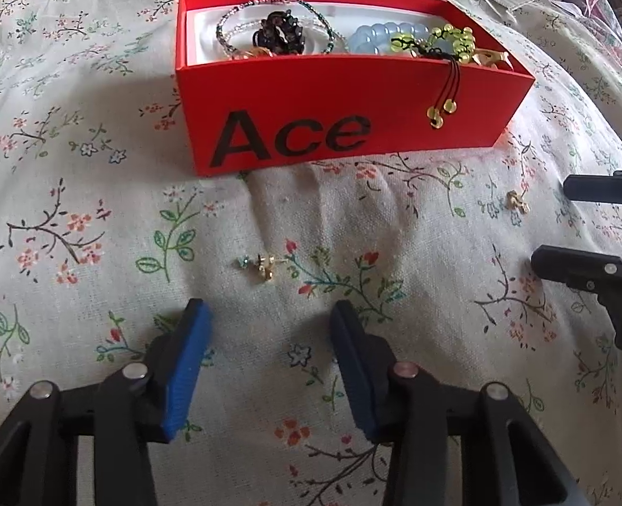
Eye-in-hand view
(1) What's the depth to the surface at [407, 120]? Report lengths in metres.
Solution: 0.136m
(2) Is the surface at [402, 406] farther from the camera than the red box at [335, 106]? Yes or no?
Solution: no
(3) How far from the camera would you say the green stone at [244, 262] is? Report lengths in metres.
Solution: 0.124m
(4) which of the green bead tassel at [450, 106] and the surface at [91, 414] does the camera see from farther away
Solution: the green bead tassel at [450, 106]
